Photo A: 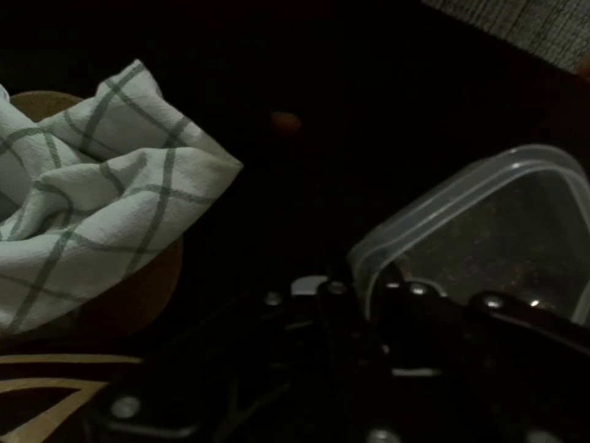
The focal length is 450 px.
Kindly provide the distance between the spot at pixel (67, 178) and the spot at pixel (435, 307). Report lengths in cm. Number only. 20.6
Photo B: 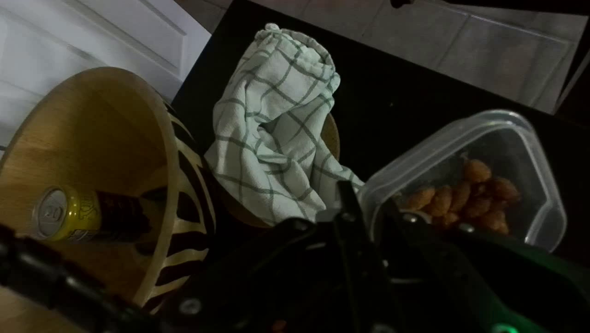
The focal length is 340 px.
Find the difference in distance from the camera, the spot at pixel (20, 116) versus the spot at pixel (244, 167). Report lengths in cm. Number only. 49.1
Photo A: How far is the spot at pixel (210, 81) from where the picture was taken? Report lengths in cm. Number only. 26.2
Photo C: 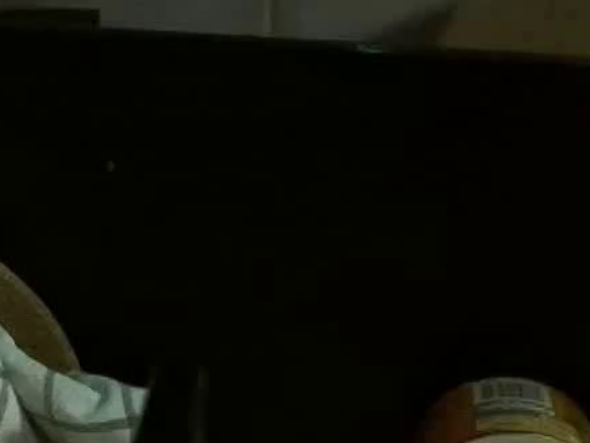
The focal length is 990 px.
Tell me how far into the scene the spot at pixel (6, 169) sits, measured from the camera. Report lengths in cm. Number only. 43.7
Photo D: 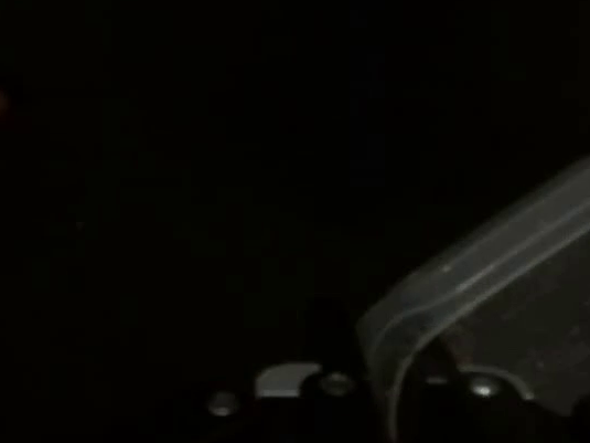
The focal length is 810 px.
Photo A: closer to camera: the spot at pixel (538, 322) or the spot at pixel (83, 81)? spot at pixel (538, 322)
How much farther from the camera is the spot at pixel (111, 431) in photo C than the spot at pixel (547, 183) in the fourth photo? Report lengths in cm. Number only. 20.6
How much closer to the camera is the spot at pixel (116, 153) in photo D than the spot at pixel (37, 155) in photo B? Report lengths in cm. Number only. 22.7
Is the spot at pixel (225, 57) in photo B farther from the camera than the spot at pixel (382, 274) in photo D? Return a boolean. True
